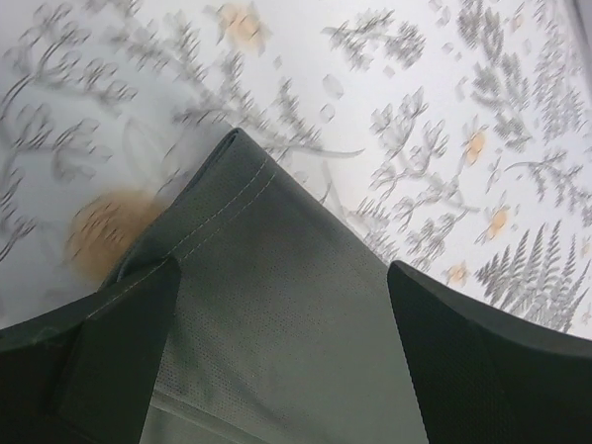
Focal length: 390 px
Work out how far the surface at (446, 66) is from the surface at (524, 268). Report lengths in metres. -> 0.16
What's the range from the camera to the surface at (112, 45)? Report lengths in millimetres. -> 124
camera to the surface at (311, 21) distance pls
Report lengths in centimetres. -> 15
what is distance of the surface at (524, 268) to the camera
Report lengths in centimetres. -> 28
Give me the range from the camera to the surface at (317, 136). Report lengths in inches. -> 7
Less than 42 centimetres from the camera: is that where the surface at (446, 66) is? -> yes
